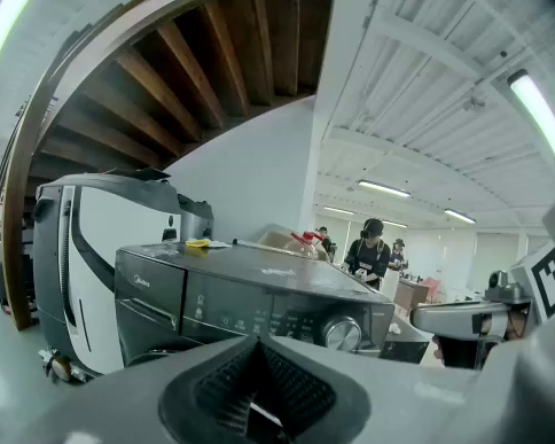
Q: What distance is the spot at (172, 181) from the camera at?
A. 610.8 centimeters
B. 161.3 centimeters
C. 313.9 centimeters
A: B. 161.3 centimeters
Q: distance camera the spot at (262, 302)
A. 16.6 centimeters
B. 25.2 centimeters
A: B. 25.2 centimeters
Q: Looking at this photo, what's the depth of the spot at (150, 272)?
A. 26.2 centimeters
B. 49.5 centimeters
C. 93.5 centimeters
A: A. 26.2 centimeters
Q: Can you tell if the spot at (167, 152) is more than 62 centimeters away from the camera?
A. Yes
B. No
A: A. Yes
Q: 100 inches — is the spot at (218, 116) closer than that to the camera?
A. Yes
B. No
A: A. Yes
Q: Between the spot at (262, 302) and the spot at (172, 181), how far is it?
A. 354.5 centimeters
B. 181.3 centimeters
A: B. 181.3 centimeters
